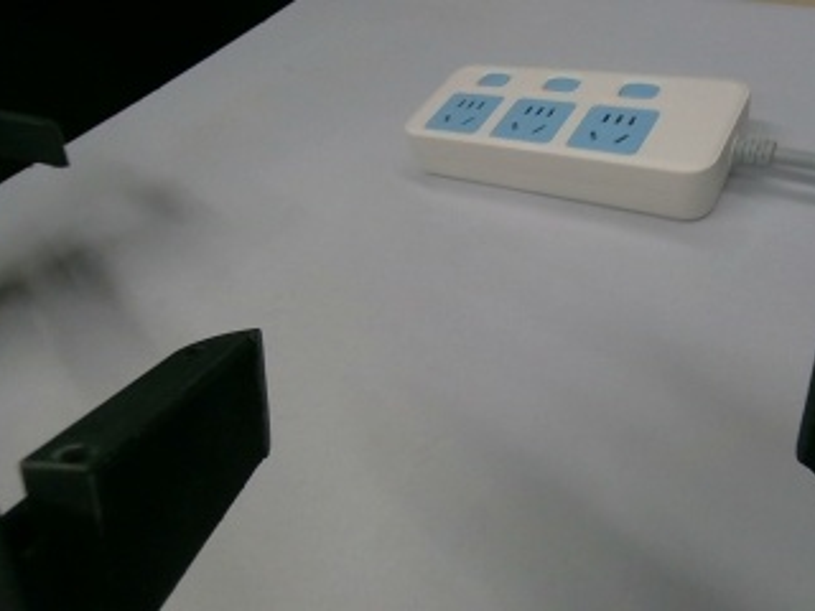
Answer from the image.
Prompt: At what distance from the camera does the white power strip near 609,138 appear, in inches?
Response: 9.9in from the camera.

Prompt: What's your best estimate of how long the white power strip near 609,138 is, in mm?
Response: Looks like 164mm.

